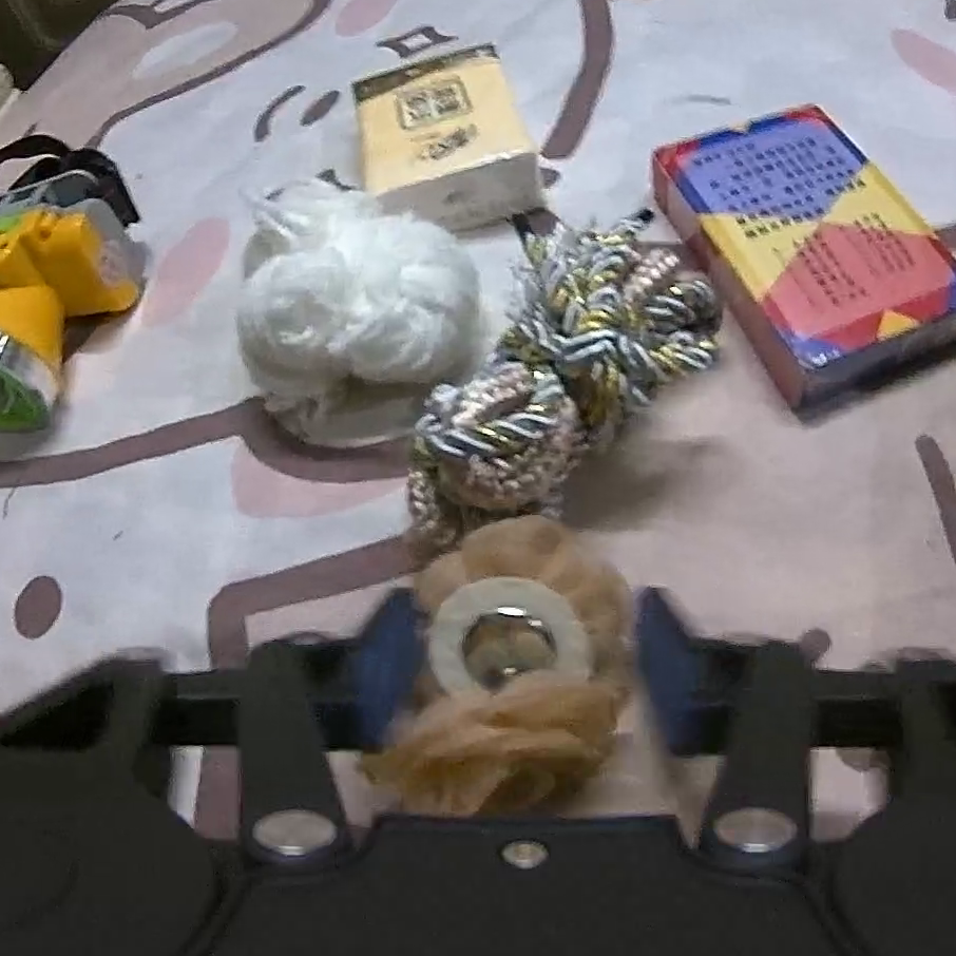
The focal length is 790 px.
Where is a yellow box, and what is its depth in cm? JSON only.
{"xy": [447, 149], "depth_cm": 22.7}
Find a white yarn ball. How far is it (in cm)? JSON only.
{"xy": [359, 292], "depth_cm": 18.5}
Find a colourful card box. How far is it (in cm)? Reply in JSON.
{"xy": [840, 287], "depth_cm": 18.6}
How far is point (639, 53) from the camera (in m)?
0.280
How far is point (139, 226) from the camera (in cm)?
28.4
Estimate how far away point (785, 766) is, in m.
0.064
